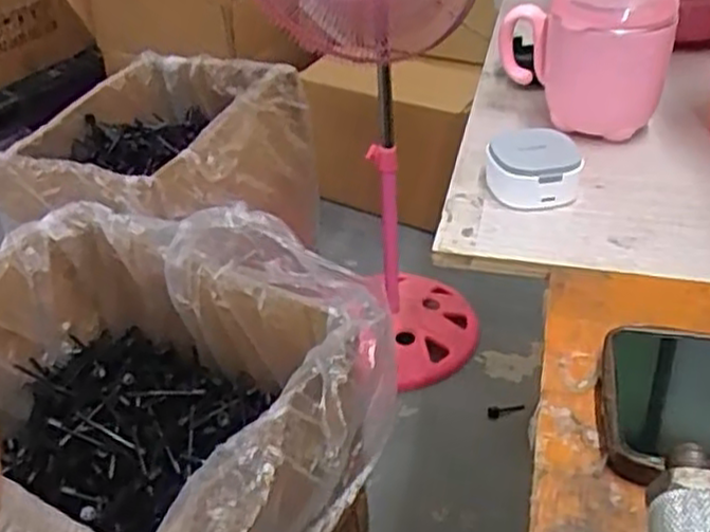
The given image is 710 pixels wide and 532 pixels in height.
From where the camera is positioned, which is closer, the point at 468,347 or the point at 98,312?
the point at 98,312

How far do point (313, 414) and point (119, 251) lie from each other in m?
0.353

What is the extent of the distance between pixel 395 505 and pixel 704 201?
78.6 cm

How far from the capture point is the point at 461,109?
1.472 meters

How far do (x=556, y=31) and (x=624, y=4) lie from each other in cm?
4.5

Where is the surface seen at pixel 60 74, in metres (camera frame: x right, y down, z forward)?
(-0.886, -0.577, 2.317)

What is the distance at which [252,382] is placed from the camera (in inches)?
36.10

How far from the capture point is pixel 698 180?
1.551 feet

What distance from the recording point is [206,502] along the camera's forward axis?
2.004 feet

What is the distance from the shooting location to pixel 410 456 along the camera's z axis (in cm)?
115.5

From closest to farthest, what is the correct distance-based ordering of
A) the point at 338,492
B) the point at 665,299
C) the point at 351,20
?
1. the point at 665,299
2. the point at 338,492
3. the point at 351,20

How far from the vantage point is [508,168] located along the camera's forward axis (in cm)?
45.2

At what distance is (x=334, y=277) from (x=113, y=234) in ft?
0.896

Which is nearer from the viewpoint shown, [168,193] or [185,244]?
[185,244]

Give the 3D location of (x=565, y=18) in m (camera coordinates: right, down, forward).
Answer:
(0.134, -0.157, 0.480)

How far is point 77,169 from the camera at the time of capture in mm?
1090

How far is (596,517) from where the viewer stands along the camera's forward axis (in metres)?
0.288

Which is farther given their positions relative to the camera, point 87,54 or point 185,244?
point 87,54

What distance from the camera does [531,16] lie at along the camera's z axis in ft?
1.661

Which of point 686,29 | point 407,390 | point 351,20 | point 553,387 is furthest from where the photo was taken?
point 407,390

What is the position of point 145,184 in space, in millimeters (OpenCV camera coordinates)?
(-281, -110, 1041)

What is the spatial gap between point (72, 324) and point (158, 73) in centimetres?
60.0

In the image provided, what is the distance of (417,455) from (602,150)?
770mm
